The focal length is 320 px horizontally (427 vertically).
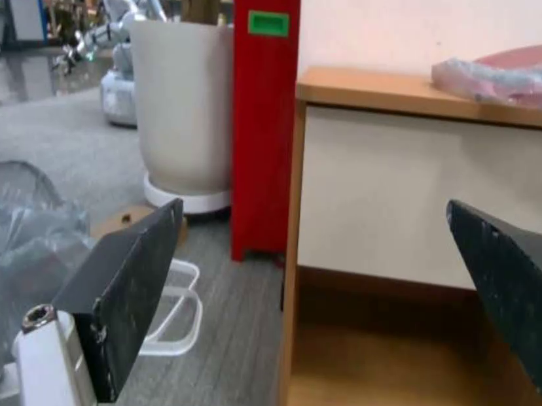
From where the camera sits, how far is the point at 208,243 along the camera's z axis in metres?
1.014

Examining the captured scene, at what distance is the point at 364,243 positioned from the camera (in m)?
0.368

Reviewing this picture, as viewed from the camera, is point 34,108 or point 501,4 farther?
point 34,108

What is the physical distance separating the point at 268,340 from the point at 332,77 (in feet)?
1.539

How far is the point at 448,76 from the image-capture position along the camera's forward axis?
1.214 ft

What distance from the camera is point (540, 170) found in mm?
310

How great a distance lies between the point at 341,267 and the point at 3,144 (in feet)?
6.541

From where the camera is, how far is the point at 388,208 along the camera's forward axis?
0.350m

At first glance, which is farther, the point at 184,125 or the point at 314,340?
the point at 184,125

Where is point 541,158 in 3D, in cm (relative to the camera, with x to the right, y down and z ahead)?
(27.0, -3.3, 30.6)

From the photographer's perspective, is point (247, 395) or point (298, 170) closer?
point (298, 170)

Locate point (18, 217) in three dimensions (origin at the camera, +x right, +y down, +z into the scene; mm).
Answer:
(-489, 21, 638)

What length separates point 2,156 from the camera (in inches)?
61.99

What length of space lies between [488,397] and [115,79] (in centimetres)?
224.1

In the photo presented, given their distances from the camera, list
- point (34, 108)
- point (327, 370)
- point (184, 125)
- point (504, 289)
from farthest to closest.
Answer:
point (34, 108)
point (184, 125)
point (327, 370)
point (504, 289)

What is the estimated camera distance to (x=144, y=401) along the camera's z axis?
578 millimetres

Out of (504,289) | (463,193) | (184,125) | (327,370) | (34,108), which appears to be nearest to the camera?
(504,289)

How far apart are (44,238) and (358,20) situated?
0.652 m

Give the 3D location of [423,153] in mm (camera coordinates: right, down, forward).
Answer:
(159, -38, 326)

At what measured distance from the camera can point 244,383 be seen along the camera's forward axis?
0.617m

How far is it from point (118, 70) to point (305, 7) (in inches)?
75.43

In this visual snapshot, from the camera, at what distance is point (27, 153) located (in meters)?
1.606

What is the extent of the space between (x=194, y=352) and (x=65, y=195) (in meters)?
0.892
